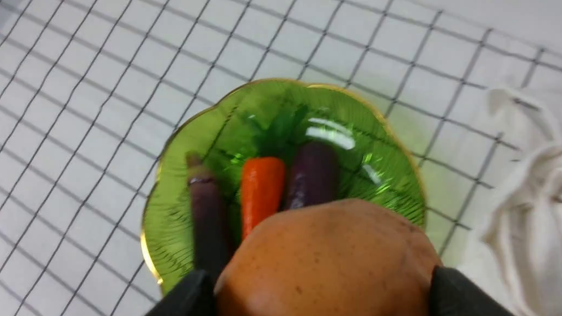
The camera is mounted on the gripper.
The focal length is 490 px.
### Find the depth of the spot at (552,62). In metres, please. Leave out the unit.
0.417

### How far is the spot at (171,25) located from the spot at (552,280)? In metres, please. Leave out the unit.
0.448

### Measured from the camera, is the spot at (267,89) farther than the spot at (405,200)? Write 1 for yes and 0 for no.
1

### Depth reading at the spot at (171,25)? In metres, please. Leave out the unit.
0.559

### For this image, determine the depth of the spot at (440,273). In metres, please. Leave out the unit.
0.107

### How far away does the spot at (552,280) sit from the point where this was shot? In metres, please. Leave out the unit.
0.298

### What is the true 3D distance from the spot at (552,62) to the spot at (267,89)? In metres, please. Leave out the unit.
0.253

